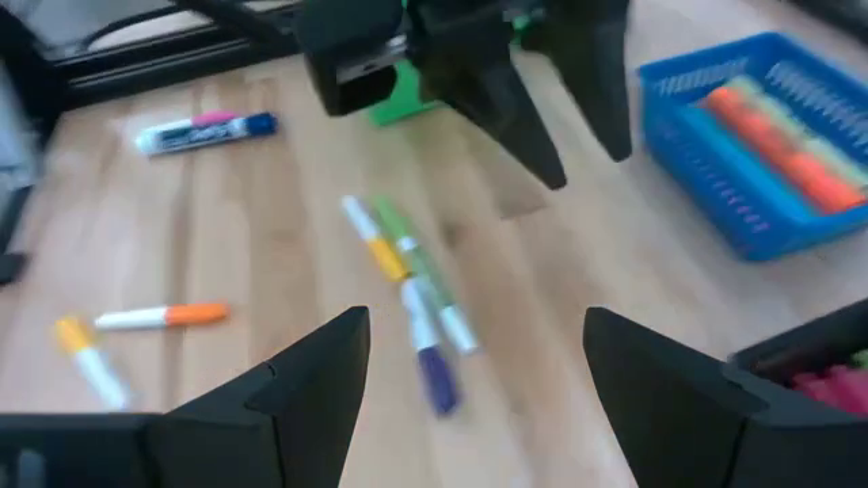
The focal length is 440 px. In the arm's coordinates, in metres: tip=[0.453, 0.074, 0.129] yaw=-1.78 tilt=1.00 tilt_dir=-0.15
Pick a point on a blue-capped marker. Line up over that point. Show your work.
Blue-capped marker: at (176, 140)
Going straight down, the gripper lands at: (481, 447)
Error right in the image ≈ -0.247 m
Error up in the image ≈ 0.246 m
Image right, in the arm's axes = (cos(yaw), sin(yaw)) = (cos(-1.78), sin(-1.78)) = (-0.208, -0.978)
Image up, in the arm's axes = (-sin(yaw), cos(yaw)) = (0.978, -0.208)
Move = error right · image right + error up · image up = -0.247 · (-0.208, -0.978) + 0.246 · (0.978, -0.208) = (0.292, 0.190) m
Goal = tip + move = (0.453, 0.074) + (0.292, 0.190) = (0.745, 0.264) m
Distance to move = √(0.292² + 0.190²) = 0.348 m
Lined up already (within 0.02 m)? 0.348 ≥ 0.02, so no
